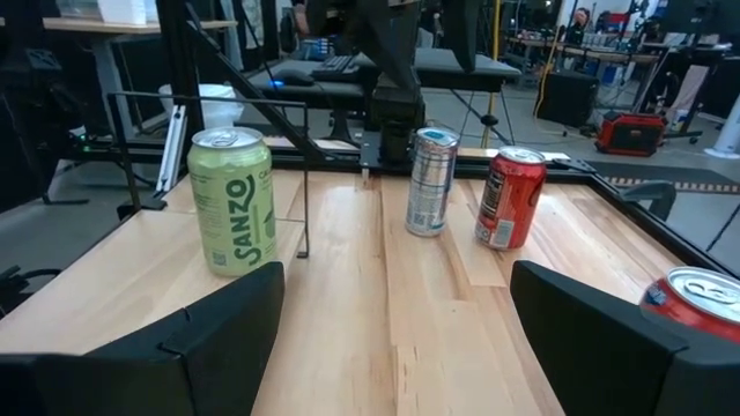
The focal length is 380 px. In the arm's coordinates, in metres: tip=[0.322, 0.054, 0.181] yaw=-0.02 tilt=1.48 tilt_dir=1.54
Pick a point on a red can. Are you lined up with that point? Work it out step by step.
Red can: at (697, 296)
Spot straight below the gripper: below the picture
Offset right in the picture ≈ 0.196 m
Offset up in the picture ≈ 0.091 m
Picture right, in the arm's axes = (cos(yaw), sin(yaw)) = (cos(-0.02), sin(-0.02)) = (1.000, -0.020)
Picture up, in the arm's axes = (-sin(yaw), cos(yaw)) = (0.020, 1.000)
Move = offset right · picture right + offset up · picture up = 0.196 · (1.000, -0.020) + 0.091 · (0.020, 1.000) = (0.198, 0.087) m
Target = tip + move = (0.322, 0.054) + (0.198, 0.087) = (0.520, 0.141) m
Length of the move = √(0.198² + 0.087²) = 0.216 m
Lined up (within 0.02 m)? 0.216 ≥ 0.02, so no
